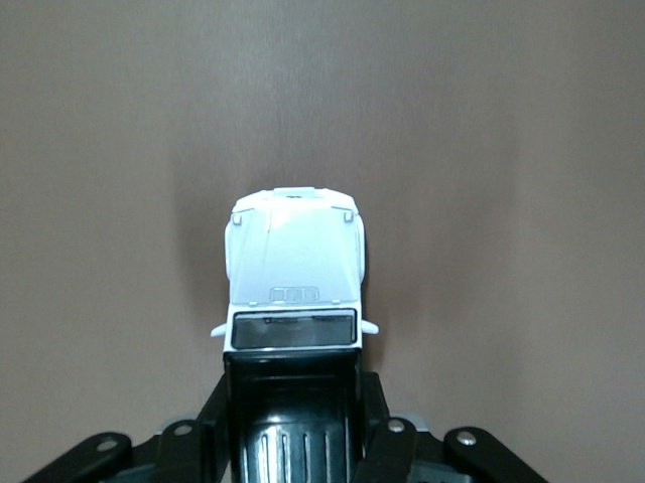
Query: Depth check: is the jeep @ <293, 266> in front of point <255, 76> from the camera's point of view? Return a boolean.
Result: True
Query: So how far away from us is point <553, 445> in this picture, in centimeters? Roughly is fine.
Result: 17 cm
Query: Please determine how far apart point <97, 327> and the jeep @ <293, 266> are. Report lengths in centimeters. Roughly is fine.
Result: 10 cm
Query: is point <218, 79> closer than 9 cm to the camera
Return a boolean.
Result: False
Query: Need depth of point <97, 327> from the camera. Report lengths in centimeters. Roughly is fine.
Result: 17 cm
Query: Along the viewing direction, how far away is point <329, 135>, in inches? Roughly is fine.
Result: 6 in
